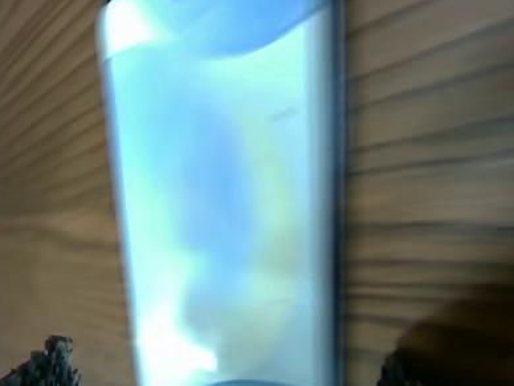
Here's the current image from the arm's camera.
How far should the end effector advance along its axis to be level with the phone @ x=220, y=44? 3.7 cm.
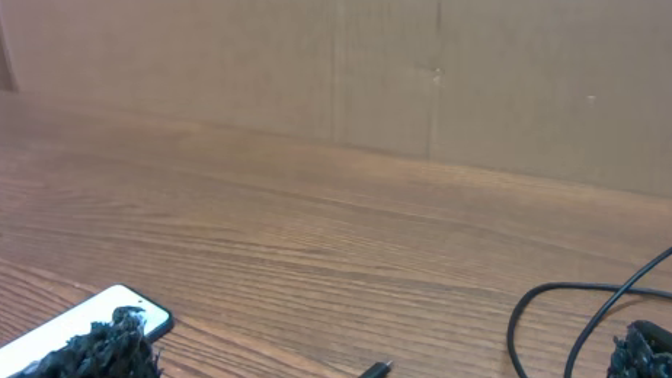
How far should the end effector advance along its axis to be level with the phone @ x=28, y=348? 17.6 cm.
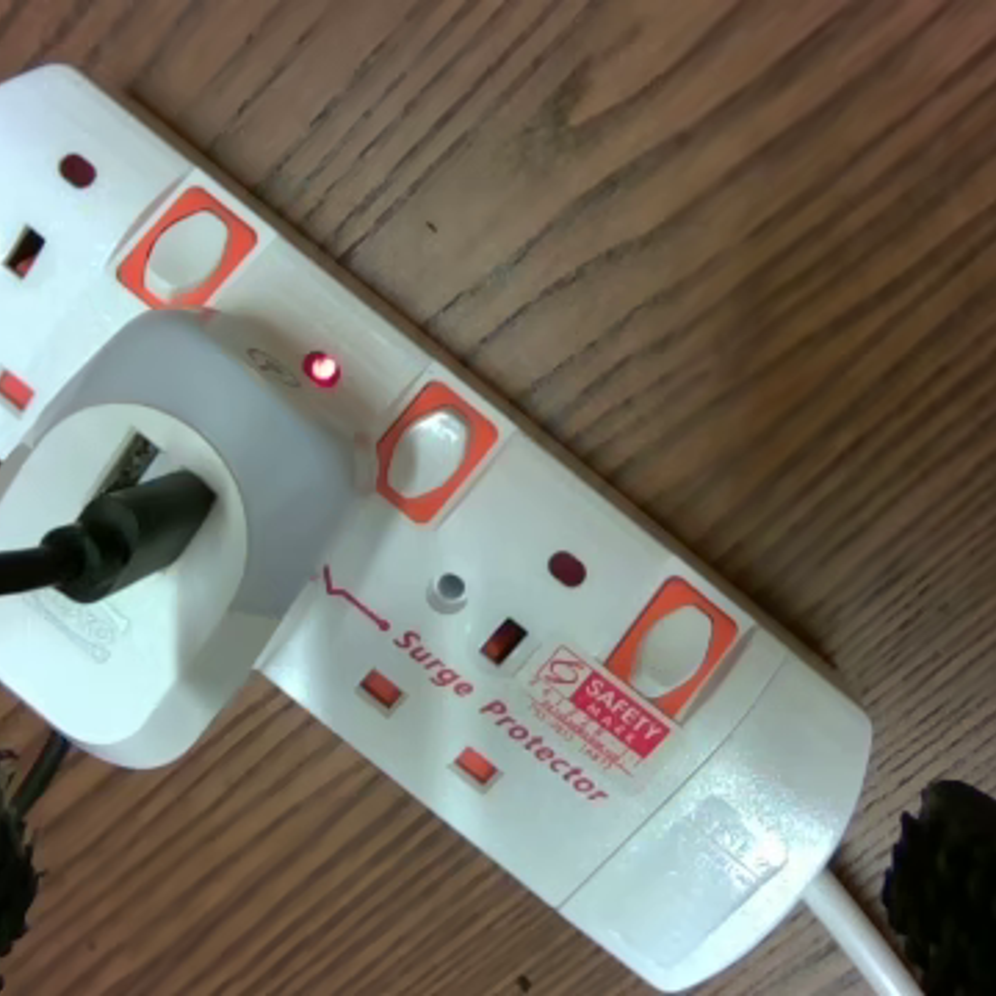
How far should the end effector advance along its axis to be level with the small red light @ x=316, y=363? 7.7 cm.
